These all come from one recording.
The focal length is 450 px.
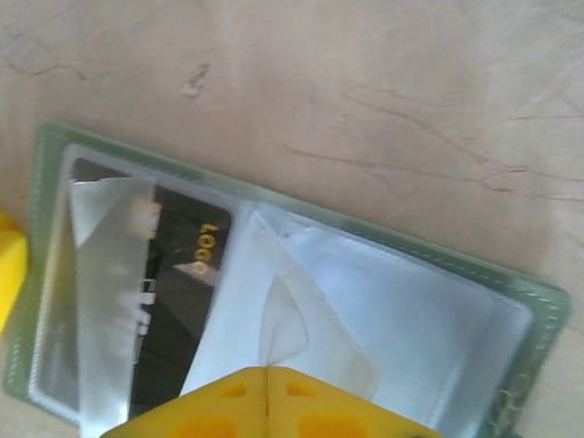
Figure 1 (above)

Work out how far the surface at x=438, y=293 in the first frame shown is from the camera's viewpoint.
4.8 inches
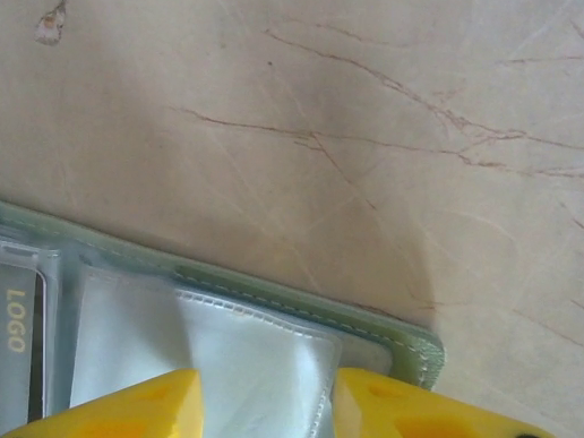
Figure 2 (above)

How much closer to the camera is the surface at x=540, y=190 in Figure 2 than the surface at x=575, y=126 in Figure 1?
1.1 inches
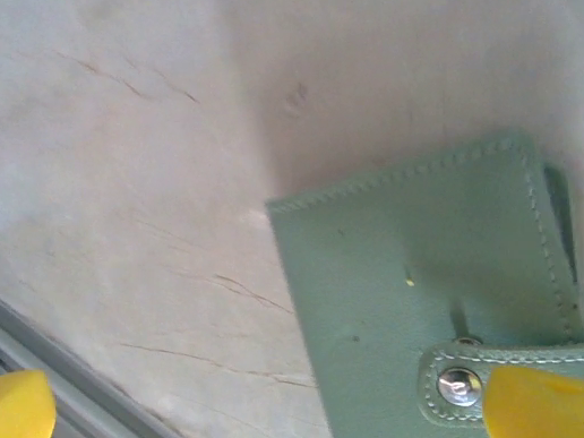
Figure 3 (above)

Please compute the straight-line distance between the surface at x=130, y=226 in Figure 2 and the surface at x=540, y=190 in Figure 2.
3.2 inches
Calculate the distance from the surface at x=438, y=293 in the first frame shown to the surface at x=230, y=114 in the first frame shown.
3.0 inches
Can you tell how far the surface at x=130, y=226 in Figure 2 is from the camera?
3.7 inches
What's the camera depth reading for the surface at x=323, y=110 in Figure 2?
3.3 inches
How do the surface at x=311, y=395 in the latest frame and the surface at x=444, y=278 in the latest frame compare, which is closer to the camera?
The surface at x=444, y=278 in the latest frame
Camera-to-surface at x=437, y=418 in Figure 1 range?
5.1 inches
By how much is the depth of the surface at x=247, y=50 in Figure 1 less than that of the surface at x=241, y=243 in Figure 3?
1.4 inches
